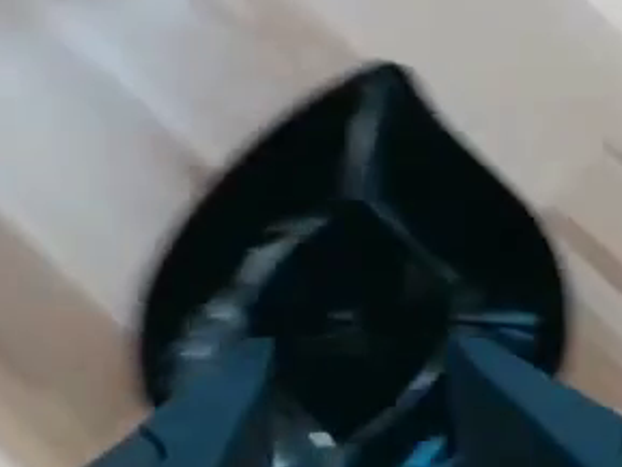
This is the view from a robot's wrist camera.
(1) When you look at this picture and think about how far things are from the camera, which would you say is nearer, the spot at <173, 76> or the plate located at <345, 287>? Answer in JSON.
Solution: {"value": "plate located at <345, 287>"}
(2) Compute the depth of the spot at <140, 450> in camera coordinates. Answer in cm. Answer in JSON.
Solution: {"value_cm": 6.8}
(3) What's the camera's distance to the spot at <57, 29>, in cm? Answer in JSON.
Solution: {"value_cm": 17.3}
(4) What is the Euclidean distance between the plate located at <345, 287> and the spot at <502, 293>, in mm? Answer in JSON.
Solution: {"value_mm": 30}
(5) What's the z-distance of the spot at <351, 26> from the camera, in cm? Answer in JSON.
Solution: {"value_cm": 17.2}
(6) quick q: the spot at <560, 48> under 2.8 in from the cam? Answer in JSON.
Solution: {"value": false}
